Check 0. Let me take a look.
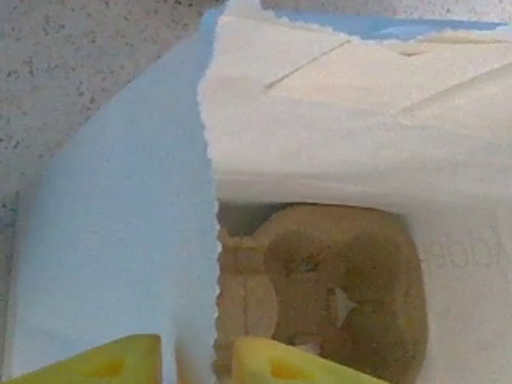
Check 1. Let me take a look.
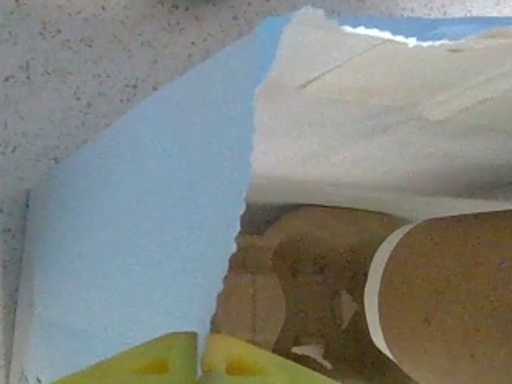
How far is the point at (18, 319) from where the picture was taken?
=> It's roughly 11.9 inches from the lens.
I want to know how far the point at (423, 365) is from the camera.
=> It's roughly 9.4 inches from the lens.
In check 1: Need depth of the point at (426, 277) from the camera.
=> Around 9.1 inches.
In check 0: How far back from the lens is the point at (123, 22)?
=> Roughly 14.0 inches.
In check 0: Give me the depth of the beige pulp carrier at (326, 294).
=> Close to 13.2 inches.
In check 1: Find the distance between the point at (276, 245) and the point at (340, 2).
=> 7.5 inches or so.
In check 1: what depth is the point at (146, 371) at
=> Roughly 3.2 inches.
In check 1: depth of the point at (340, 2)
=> I'd say 16.9 inches.
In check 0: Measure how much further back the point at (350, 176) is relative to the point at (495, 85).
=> 4.3 inches.
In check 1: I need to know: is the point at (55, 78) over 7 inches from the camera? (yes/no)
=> yes
